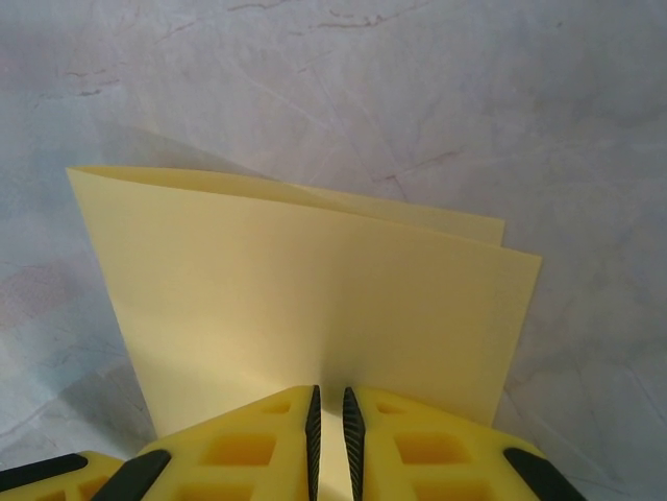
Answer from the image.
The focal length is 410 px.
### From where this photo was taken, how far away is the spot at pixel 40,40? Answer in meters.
It's roughly 0.102 m from the lens.

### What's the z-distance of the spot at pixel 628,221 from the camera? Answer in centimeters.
About 5.4 cm from the camera.

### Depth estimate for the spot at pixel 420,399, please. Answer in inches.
The depth is 3.2 in.

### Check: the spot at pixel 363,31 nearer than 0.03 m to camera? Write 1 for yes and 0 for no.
0

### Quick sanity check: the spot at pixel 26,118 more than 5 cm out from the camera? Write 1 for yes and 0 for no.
1

